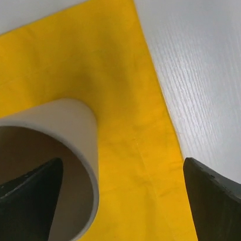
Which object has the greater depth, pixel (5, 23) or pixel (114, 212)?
Pixel (114, 212).
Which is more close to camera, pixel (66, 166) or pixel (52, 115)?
Pixel (52, 115).
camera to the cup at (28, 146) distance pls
211 mm.
